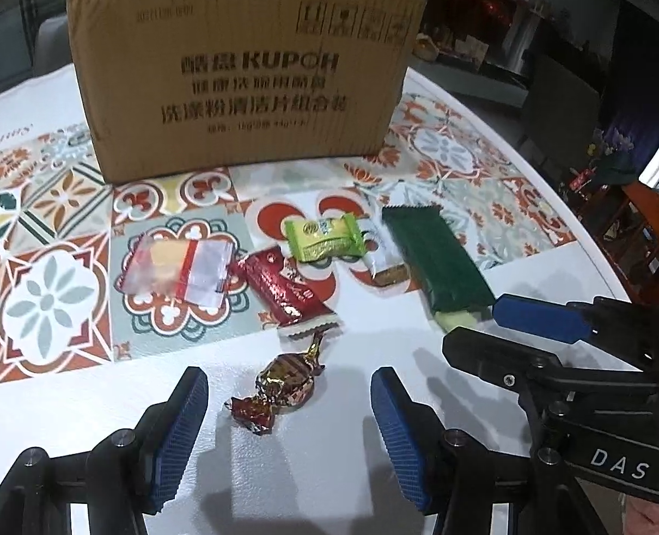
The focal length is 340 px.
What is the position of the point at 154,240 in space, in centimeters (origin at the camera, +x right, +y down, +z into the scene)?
(-10.2, -1.7, 17.8)

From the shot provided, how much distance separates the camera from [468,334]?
0.129m

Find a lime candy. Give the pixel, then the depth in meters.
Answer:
[321,239], 0.201 meters

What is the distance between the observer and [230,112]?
0.204 metres

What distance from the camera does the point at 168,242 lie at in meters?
0.177

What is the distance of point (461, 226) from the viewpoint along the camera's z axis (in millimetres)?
257

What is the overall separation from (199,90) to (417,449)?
218mm

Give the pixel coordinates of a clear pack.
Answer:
(179, 266)

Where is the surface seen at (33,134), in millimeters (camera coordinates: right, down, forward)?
(-330, -164, 248)

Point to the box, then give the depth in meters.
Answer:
(239, 76), 0.184 meters

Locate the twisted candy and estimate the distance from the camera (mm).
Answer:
(283, 390), 138 mm

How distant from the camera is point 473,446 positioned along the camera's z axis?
0.234 ft

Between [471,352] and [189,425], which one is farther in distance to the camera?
[471,352]

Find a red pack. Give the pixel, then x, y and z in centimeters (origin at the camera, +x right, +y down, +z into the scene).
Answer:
[280,288], at (-2.4, 1.1, 16.6)

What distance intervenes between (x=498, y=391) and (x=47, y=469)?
8.42 inches

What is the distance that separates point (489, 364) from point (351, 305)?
9.0cm

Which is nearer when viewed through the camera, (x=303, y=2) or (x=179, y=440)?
(x=179, y=440)

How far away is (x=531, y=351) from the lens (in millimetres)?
107

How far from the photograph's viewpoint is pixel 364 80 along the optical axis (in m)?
0.218

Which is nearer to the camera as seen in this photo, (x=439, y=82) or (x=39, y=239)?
(x=39, y=239)

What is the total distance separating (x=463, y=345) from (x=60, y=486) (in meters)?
0.147

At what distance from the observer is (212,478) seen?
11.9 centimetres
